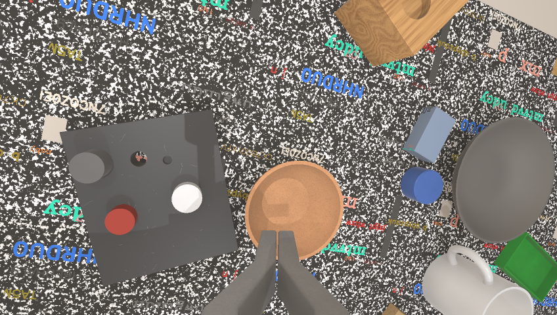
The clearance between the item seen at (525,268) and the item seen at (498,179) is 4.4 cm.
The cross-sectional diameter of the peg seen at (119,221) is 2.5 cm.
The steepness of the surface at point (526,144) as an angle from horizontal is 46 degrees.
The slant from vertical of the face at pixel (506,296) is 0 degrees.
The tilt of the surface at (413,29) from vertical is 90 degrees.
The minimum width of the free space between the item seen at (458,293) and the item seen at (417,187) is 6.7 cm.
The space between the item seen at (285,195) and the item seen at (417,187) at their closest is 10.6 cm.
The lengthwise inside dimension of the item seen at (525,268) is 11.1 cm.
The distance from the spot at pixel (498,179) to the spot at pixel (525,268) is 17.1 cm.
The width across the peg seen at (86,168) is 2.6 cm.
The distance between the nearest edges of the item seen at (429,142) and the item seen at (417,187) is 0.9 cm.
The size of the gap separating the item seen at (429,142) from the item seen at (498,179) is 2.6 cm.
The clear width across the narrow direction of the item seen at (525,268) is 6.0 cm.
